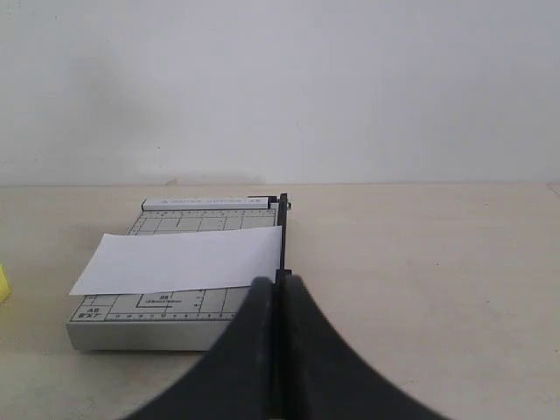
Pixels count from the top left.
(1) is the paper near (179,259) further away than 40 in from cam
Options: No | Yes
Solution: No
(2) Between the paper near (179,259) and the blade near (282,231), how far is it?
Options: 5 in | 8 in
Solution: 5 in
(3) How far does the blade near (282,231) lie from the point of view of this shot?
Options: 20 in | 8 in | 13 in
Solution: 20 in
(4) How far off is pixel (17,297) from whoever took this picture?
Options: 31 in | 19 in
Solution: 19 in
(5) I need the depth offset of pixel (252,122) relative to pixel (270,242), please.
Options: 7 in | 14 in
Solution: 7 in
(6) Please compare pixel (18,369) and pixel (557,221) and say which is nearer to the camera.
Options: pixel (18,369) | pixel (557,221)
Solution: pixel (18,369)
(7) is the camera less than 10 in away from pixel (347,271)
Options: Yes | No
Solution: No
